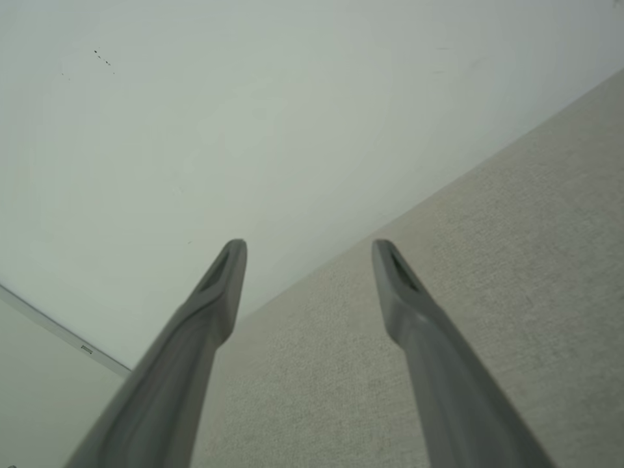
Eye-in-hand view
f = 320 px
(1) From where the camera stands, is point (470, 242) or point (262, 206) closer?
Solution: Point (470, 242).
(2) Report the depth value at point (36, 153).
Solution: 0.656 m.
(3) In this picture, how far from the camera is point (46, 49)?
Solution: 0.541 m.
(4) How much more distant from the viewpoint is point (12, 313) than point (496, 58)?
Solution: 0.409 m.
(5) What distance is point (316, 172) from the camera at?
Solution: 0.601 m.
